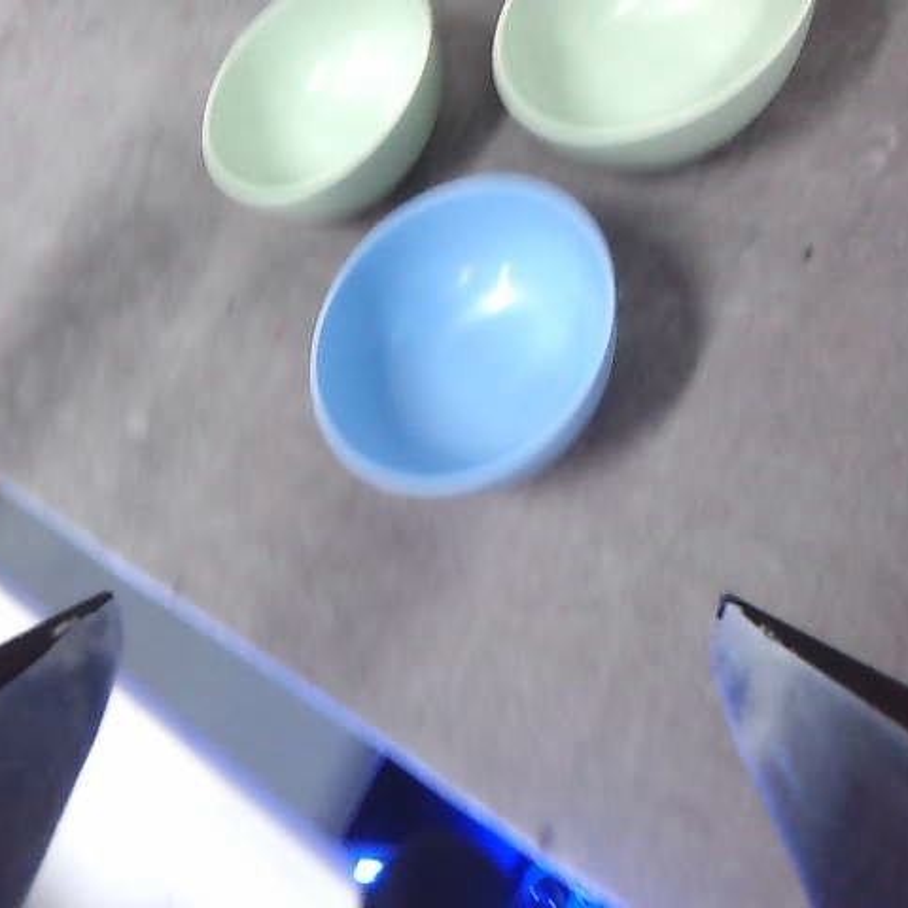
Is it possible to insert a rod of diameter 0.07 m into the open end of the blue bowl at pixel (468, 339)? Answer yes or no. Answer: yes
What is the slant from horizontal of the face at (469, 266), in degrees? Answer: 56
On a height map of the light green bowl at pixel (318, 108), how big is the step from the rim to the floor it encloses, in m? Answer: 0.05
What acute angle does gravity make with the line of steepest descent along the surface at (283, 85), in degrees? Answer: 29
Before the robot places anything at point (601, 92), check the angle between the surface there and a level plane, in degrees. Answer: 26
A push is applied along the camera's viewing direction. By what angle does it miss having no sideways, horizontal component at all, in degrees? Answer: 31
